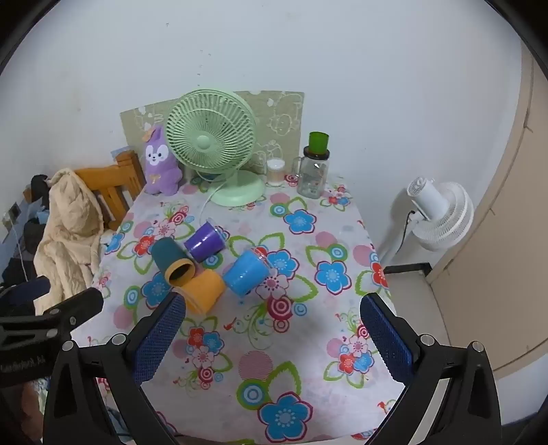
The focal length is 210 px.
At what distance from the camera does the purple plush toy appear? 570 mm.
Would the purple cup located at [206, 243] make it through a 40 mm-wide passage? No.
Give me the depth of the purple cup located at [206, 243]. 423 mm.
